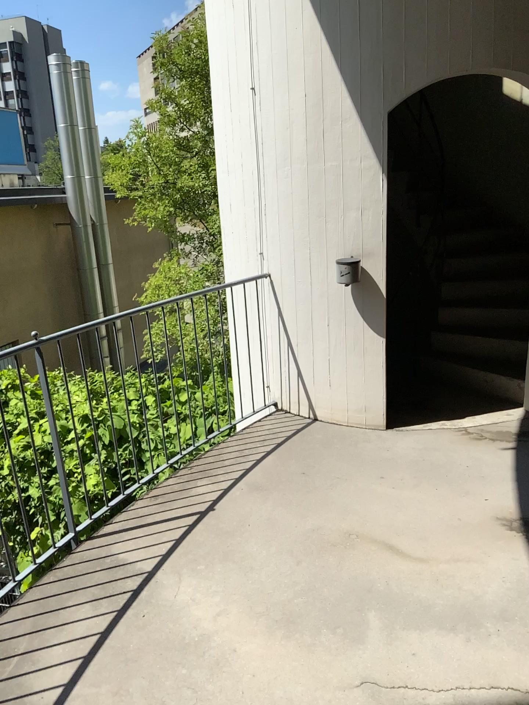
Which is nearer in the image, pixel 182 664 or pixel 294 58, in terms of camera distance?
pixel 182 664

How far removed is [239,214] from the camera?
4.34 meters

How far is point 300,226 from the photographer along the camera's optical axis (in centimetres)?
386

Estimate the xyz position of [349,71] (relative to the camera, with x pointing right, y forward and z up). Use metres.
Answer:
(0.50, 3.42, 1.59)

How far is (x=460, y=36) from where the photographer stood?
3.27 metres

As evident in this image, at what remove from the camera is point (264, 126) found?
388 centimetres

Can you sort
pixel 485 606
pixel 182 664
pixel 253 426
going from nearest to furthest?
pixel 182 664 < pixel 485 606 < pixel 253 426

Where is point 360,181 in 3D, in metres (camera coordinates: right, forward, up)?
(0.59, 3.57, 0.99)

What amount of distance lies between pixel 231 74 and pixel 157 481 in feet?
9.02

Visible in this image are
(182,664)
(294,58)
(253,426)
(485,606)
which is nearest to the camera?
(182,664)

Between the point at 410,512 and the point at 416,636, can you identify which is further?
the point at 410,512

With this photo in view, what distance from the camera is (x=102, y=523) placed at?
9.59 feet

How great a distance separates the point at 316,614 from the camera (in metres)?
2.28

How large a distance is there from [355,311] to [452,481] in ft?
3.97

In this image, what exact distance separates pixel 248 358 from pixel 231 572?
6.53ft

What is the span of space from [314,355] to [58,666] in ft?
8.08

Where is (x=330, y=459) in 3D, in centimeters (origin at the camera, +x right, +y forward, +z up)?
(41, 355, -70)

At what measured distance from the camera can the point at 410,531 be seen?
9.10ft

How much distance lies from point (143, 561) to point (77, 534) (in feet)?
1.35

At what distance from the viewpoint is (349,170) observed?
3.58 m

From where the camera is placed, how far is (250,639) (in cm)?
216

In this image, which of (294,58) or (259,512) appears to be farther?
(294,58)

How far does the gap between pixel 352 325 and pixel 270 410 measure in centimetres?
97
